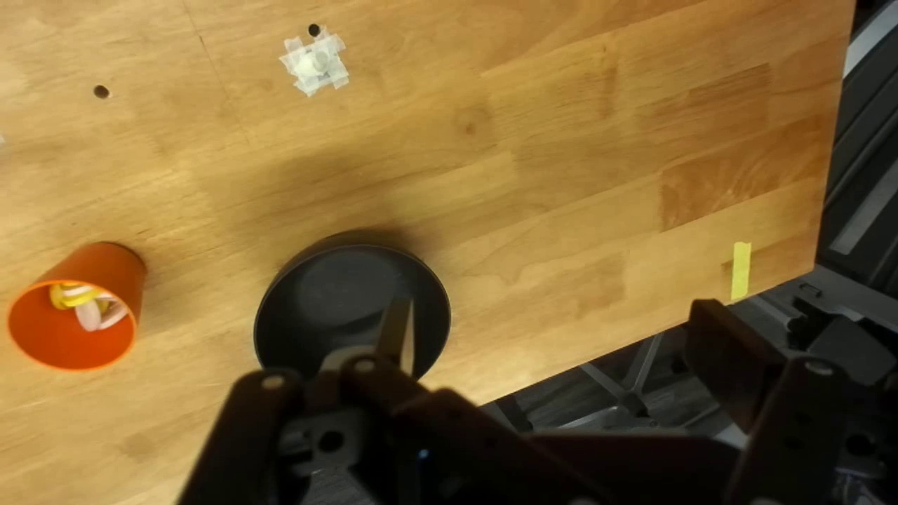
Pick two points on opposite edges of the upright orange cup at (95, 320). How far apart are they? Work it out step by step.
Physical size ≈ 7.7 cm
Opposite edges: (51, 269), (124, 354)
Size in the image = √((124 − 51)² + (354 − 269)²) = 112 px
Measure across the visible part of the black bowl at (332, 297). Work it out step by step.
Physical size ≈ 16.4 cm
Opposite edges: (258, 310), (450, 311)
Size in the image = √((450 − 258)² + (311 − 310)²) = 192 px
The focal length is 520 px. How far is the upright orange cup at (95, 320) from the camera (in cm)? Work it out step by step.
Depth = focal length × physical size / size in the image = 520 × 7.7 / 112 = 35.8 cm
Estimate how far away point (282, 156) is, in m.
0.43
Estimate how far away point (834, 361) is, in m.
0.86
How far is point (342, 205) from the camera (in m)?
0.46
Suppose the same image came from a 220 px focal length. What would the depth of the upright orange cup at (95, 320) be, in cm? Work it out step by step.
Depth = focal length × physical size / size in the image = 220 × 7.7 / 112 = 15.1 cm
